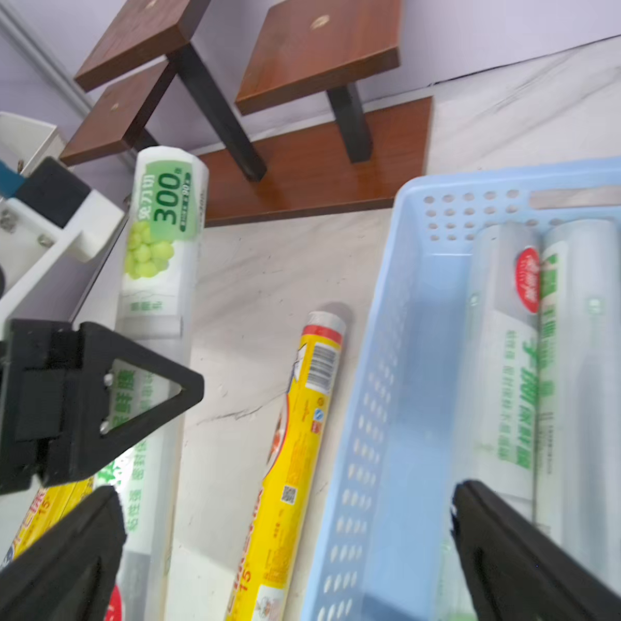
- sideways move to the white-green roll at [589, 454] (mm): 173 right
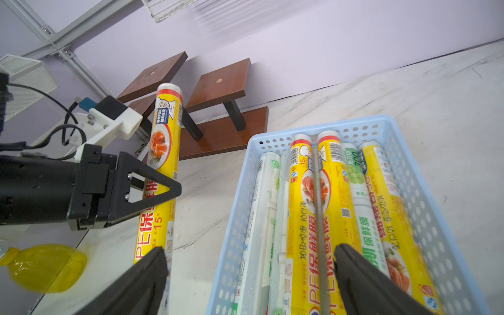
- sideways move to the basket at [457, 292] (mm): 194 right
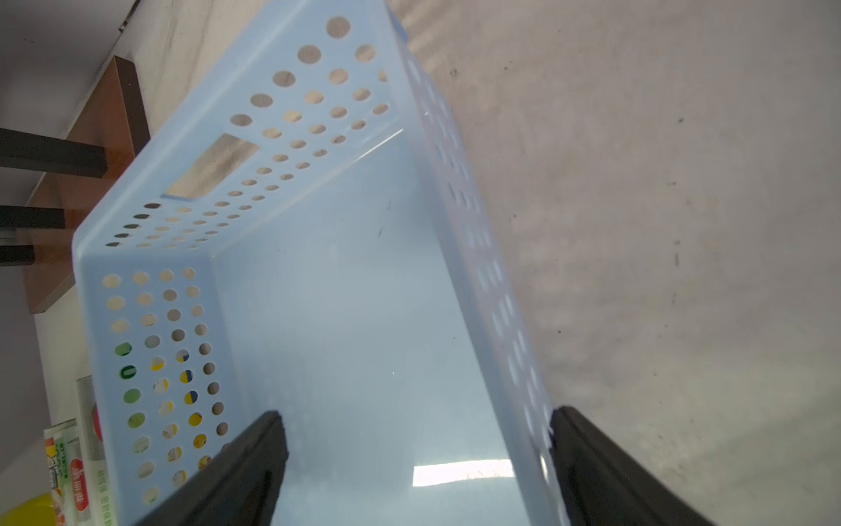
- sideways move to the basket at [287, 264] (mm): 95 left
